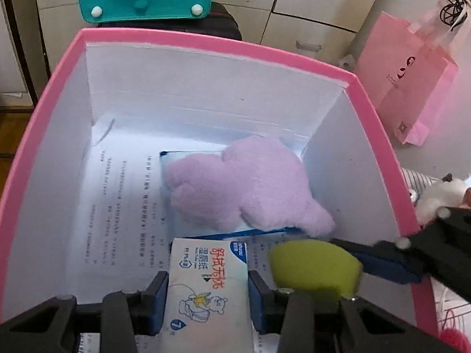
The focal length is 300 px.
Query: Does the green sponge have to move farther from or closer to the camera to get to the lilac plush?
Result: Farther.
Query: If the lilac plush were slid to the green sponge, which way would it move in the image, down or up?
Result: Down.
